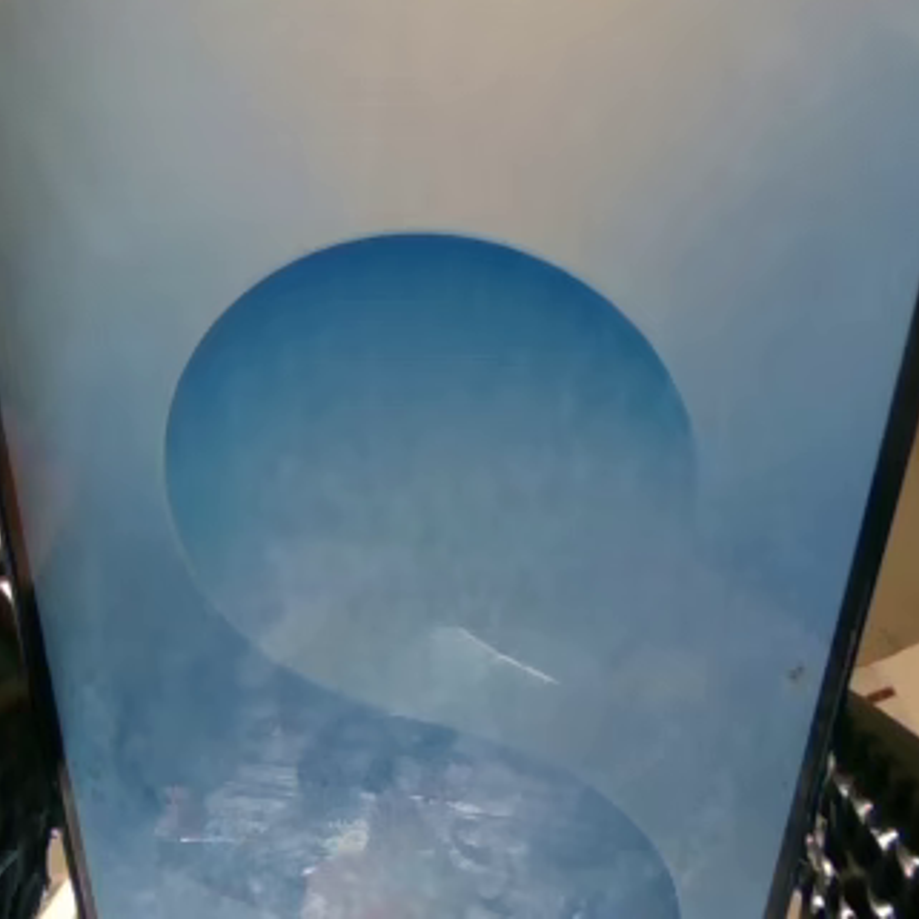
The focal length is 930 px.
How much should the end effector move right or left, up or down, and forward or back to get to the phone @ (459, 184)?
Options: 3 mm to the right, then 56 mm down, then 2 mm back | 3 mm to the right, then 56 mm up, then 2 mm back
3 mm to the right, then 56 mm up, then 2 mm back

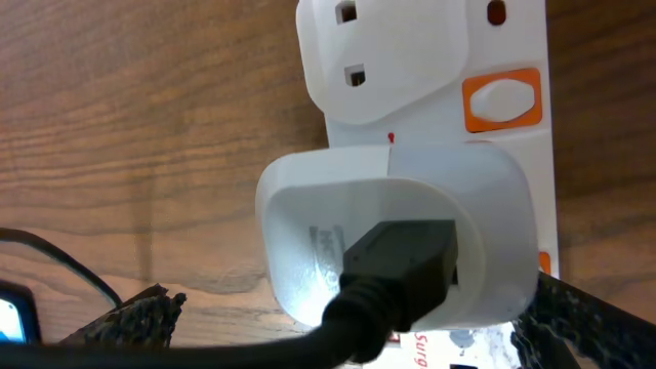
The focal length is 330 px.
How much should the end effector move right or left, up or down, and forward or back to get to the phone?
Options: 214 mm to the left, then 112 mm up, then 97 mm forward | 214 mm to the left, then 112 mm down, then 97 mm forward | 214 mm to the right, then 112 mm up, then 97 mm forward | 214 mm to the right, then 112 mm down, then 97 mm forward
214 mm to the left, then 112 mm down, then 97 mm forward

